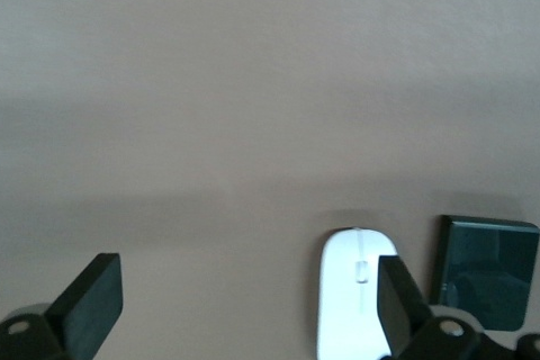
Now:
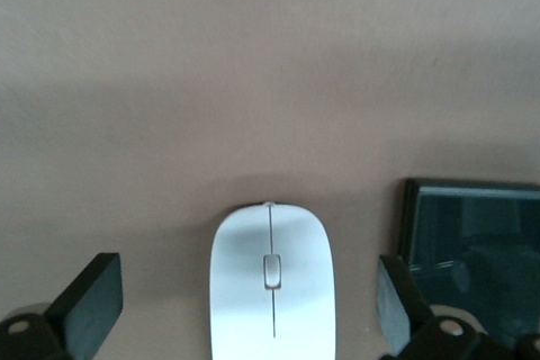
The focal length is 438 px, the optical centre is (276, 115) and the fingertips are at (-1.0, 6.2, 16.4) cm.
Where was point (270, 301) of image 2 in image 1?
[359, 291]
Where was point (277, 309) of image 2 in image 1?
[363, 297]
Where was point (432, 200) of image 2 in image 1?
[460, 231]
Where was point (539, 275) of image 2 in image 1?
[519, 297]
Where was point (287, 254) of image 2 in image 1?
[371, 261]
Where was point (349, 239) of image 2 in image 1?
[405, 255]
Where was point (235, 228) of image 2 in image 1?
[338, 244]
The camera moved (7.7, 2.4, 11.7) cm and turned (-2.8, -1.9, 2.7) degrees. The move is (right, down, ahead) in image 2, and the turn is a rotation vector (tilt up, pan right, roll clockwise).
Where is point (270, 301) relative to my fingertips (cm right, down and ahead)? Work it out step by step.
In image 1: (359, 291)
Lens distortion: small
Without the rotation = (359, 291) rotated by (2.8, 1.9, -2.7) degrees = (380, 263)
Parallax in x = 380 − 270 = 110 px
Pixels from centre = 380 − 276 = 104 px
Depth = (focal length × move right − pixels from centre × move ahead) / parallax = (438 × 7.7 − 104 × 11.7) / 110 = (3372.6 − 1216.8) / 110 = 2155.8 / 110 = 19.6 cm
Right of the camera = (x − centre x) × depth / focal length = (270 − 276) × 19.6 / 438 = -0.3 cm
Down from the camera = (y − centre y) × depth / focal length = (301 − 115) × 19.6 / 438 = 8.3 cm
From the fingertips = (right, down, depth) − fingertips = (-0.3, 8.3, 19.6) − (-1.0, 6.2, 16.4) = (0.7, 2.1, 3.2) cm
Would the fingertips close on that exact spot? no
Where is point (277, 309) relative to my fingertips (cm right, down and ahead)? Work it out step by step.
In image 1: (363, 297)
Lens distortion: small
Without the rotation = (363, 297) rotated by (2.8, 1.9, -2.7) degrees = (384, 269)
Parallax in x = 384 − 277 = 107 px
Pixels from centre = 384 − 276 = 108 px
Depth = (focal length × move right − pixels from centre × move ahead) / parallax = (438 × 7.7 − 108 × 11.7) / 107 = (3372.6 − 1263.6) / 107 = 2109 / 107 = 19.7 cm
Right of the camera = (x − centre x) × depth / focal length = (277 − 276) × 19.7 / 438 = 0.0 cm
Down from the camera = (y − centre y) × depth / focal length = (309 − 115) × 19.7 / 438 = 8.7 cm
From the fingertips = (right, down, depth) − fingertips = (0.0, 8.7, 19.7) − (-1.0, 6.2, 16.4) = (1.0, 2.5, 3.3) cm
Would the fingertips close on that exact spot? no
